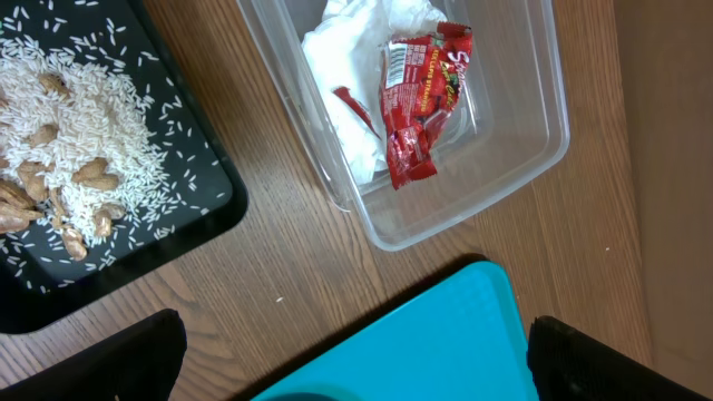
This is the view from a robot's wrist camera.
Operator: Next: overall length of the red snack wrapper located at (427,60). [m] Roughly is fine. Number only.
Robot: 0.11
Operator: How far is the red snack wrapper located at (427,60) located from the black tray located at (68,284) (m)? Roughly is fine. Number only.
Robot: 0.32
Operator: For a 0.08 m opening, is the red snack wrapper located at (427,60) narrow enough?
Robot: yes
Operator: Depth of the black tray located at (68,284) from the viewer (m)? Roughly is fine. Number only.
Robot: 0.27
